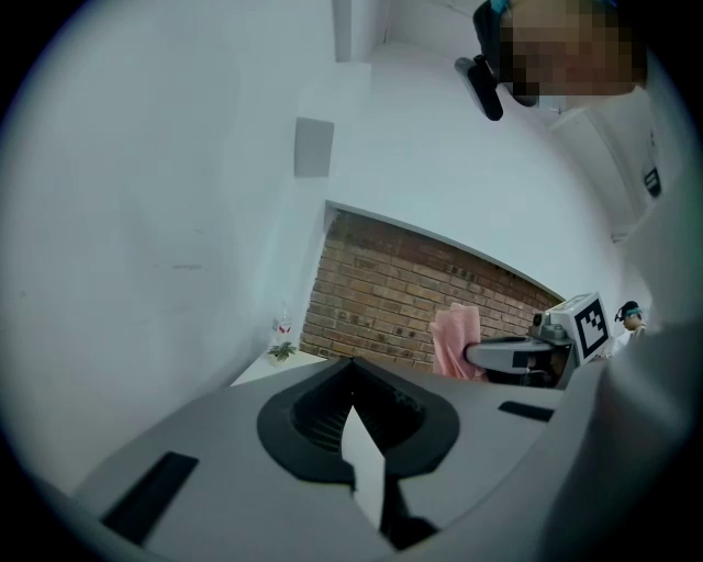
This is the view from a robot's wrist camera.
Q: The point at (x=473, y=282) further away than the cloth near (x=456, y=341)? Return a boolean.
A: True
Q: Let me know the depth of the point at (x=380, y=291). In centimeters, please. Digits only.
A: 84.3
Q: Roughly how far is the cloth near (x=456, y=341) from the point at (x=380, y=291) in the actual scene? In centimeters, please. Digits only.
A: 66.8
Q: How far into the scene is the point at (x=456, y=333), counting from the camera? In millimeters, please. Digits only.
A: 178
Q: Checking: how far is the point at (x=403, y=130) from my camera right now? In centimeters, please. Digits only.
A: 61.0
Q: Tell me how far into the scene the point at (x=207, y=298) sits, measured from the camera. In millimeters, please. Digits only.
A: 346
